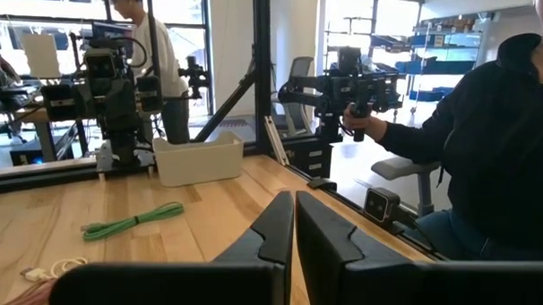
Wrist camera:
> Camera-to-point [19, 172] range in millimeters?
658 mm
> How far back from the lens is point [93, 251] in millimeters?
406 mm
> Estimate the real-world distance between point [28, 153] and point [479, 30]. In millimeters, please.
5151 mm
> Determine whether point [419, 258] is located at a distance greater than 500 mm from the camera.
No
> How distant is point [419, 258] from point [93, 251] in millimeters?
455 mm
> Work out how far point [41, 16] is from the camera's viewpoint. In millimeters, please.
3332 mm
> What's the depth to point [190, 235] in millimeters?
446 mm
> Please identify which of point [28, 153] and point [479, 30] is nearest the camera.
Point [28, 153]
